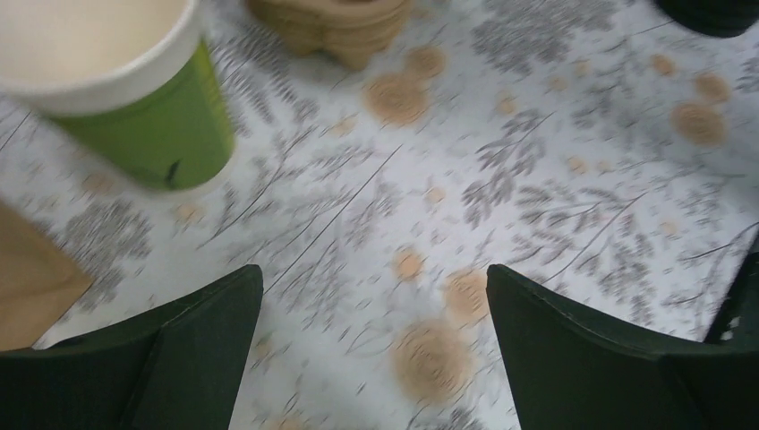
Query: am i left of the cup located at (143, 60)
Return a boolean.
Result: False
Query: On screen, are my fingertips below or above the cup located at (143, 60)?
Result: Below
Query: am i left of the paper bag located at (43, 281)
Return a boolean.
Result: False
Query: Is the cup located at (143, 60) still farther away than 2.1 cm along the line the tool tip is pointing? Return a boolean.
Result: True
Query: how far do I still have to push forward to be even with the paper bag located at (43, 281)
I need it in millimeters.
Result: 11
